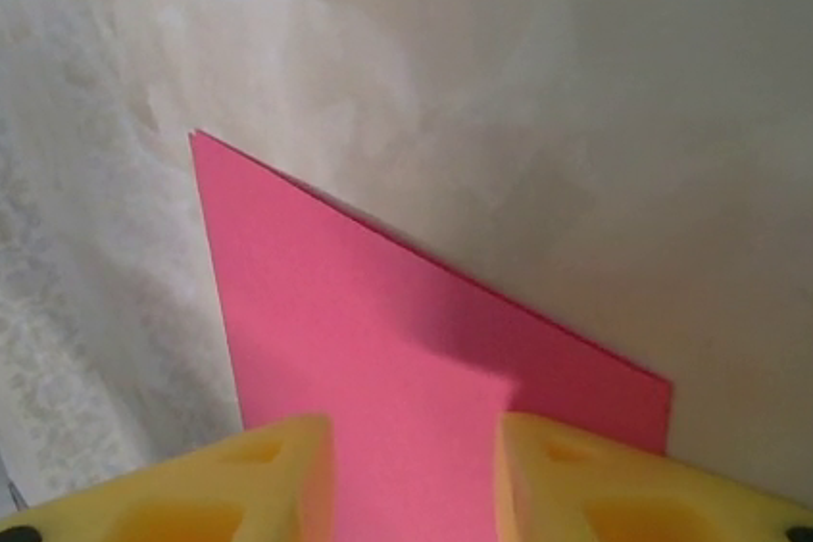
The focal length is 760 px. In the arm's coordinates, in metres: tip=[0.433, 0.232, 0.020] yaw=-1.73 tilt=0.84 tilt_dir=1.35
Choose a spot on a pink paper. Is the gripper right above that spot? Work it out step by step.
Pink paper: pixel (373, 310)
Spot straight below the gripper: (472, 411)
Error right in the image: about -0.019 m
Error up in the image: about 0.007 m
Image right, in the arm's axes = (cos(yaw), sin(yaw)) = (cos(-1.73), sin(-1.73)) = (-0.159, -0.987)
Image up, in the arm's axes = (-sin(yaw), cos(yaw)) = (0.987, -0.159)
Move = error right * image right + error up * image up = -0.019 * (-0.159, -0.987) + 0.007 * (0.987, -0.159) = (0.010, 0.018) m
Goal = tip + move = (0.433, 0.232) + (0.010, 0.018) = (0.443, 0.250) m
Length of the move = sqrt(0.010^2 + 0.018^2) = 0.021 m
Lined up (within 0.02 m)? 0.021 >= 0.02, so no
